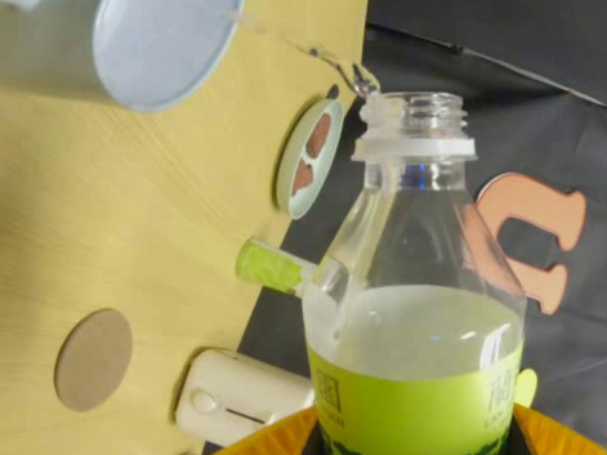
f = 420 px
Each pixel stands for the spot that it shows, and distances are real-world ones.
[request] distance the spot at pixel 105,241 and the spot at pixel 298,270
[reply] ~0.289 meters
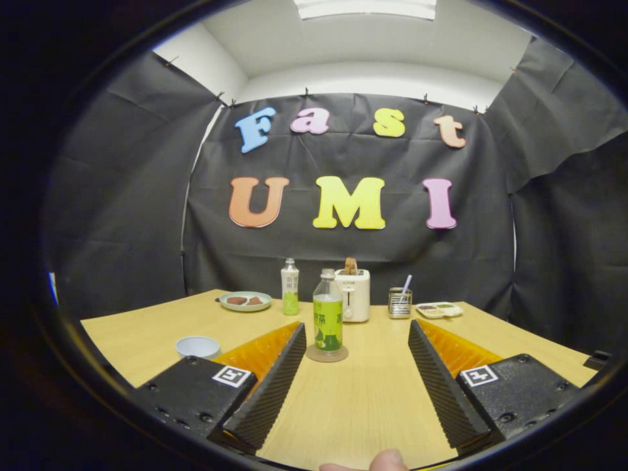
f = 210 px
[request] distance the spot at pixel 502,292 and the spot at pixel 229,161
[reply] ~1.678 meters
